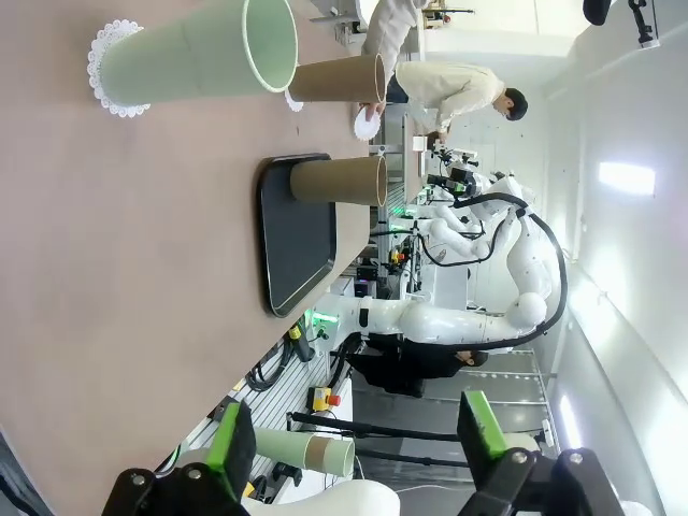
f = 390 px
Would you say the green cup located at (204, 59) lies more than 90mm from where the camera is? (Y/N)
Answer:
Y
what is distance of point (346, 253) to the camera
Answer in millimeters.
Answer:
1035mm
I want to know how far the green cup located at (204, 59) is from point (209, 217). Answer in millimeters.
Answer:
248mm
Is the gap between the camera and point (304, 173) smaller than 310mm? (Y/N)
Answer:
N
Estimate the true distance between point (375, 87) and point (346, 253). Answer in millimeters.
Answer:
526mm
